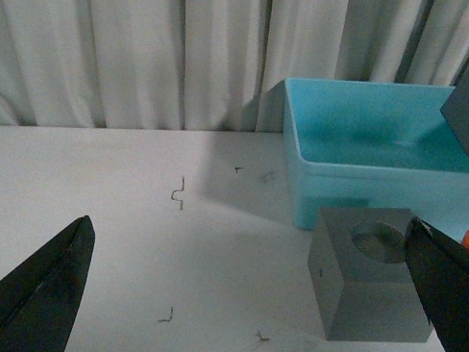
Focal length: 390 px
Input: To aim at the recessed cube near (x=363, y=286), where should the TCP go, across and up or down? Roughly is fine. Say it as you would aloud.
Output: Right: twelve centimetres and down: eighteen centimetres.
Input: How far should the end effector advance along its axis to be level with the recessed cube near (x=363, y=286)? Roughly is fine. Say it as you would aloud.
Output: Thirteen centimetres.
